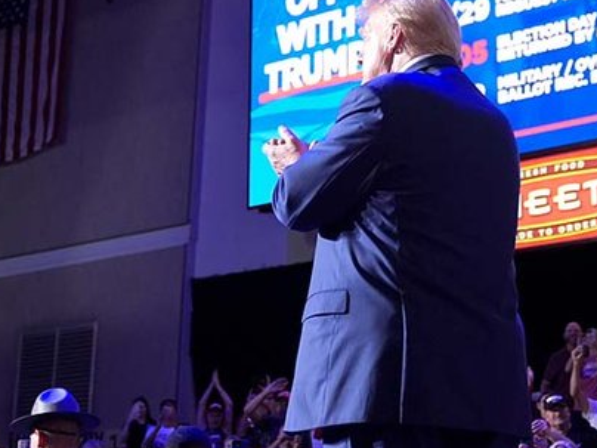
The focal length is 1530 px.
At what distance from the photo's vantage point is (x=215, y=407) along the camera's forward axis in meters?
11.6

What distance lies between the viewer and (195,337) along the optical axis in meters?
13.2

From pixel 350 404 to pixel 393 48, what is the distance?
26.3 inches

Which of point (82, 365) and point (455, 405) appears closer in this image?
point (455, 405)

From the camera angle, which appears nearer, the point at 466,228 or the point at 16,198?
the point at 466,228

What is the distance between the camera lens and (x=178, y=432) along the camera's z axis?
5.40 meters

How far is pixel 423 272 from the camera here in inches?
95.5

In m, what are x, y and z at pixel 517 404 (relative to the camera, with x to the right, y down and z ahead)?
(0.35, 0.29, 2.48)

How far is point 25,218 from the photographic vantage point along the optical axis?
15371 mm

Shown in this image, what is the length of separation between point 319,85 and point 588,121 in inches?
91.2

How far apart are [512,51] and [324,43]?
69.7 inches

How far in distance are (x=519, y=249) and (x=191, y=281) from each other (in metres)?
4.44

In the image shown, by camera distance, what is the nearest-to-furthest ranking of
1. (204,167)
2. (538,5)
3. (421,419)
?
(421,419) → (538,5) → (204,167)

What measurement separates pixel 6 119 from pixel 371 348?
1374 centimetres

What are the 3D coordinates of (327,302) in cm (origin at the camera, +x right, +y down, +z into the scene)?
(5, 13, 246)

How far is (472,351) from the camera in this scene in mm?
2435

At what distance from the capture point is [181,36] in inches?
566

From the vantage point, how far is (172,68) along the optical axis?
47.2ft

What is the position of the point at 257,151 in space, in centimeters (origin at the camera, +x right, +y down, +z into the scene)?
(-30, -53, 1128)

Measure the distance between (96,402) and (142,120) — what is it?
2681mm

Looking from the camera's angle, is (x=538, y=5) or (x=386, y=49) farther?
(x=538, y=5)

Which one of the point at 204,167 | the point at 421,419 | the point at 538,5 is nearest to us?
the point at 421,419

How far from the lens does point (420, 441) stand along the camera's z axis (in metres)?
2.37
